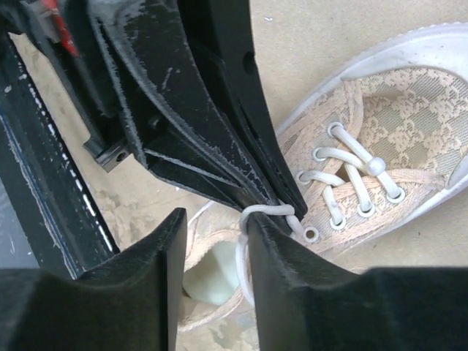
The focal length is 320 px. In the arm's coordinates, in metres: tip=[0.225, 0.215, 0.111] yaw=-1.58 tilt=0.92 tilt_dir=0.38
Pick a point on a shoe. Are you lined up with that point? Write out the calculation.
Shoe: pixel (404, 127)
Spot straight below the gripper: (226, 209)
Gap right in the image ≈ 0.081 m
Gap up in the image ≈ 0.043 m
Image right, in the arm's axes = (cos(yaw), sin(yaw)) = (cos(-1.58), sin(-1.58)) = (-0.009, -1.000)
Image up, in the arm's axes = (-sin(yaw), cos(yaw)) = (1.000, -0.009)
Move = gap right × image right + gap up × image up = 0.081 × (-0.009, -1.000) + 0.043 × (1.000, -0.009) = (0.042, -0.081) m
Target = tip + move = (0.225, 0.215) + (0.042, -0.081) = (0.267, 0.134) m
Length of the move = √(0.042² + (-0.081)²) = 0.091 m
Lined up (within 0.02 m)? 0.091 ≥ 0.02, so no
